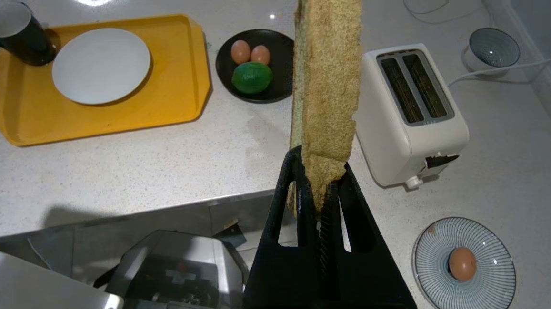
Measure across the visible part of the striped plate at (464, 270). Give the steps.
Actual size ≈ 18.0 cm
Endpoints: (431, 304), (498, 237)
Size in the image = sqrt((498 - 431)^2 + (304 - 237)^2) = 95 px
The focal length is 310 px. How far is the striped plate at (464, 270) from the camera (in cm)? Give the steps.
Distance from the camera = focal length * actual size / size in the image = 310 * 18.0 / 95 = 58.7 cm
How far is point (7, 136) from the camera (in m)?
0.595
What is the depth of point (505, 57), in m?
0.709
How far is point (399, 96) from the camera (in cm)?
51.1
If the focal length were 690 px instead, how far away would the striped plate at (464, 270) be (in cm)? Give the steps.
Distance from the camera = focal length * actual size / size in the image = 690 * 18.0 / 95 = 130.7 cm
